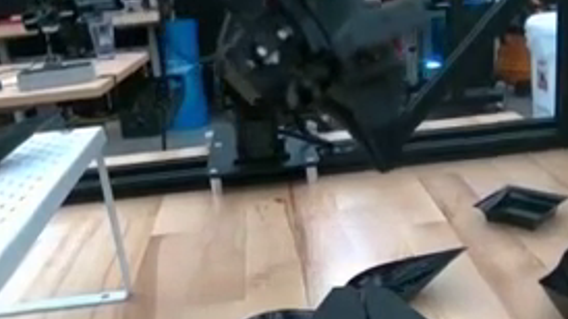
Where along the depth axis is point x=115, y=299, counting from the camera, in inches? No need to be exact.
21 in.
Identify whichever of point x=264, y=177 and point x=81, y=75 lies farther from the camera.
Point x=81, y=75.
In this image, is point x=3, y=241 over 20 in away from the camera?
No.
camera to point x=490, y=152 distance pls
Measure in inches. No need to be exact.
30 in.
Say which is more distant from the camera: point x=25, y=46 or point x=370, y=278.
Point x=25, y=46.
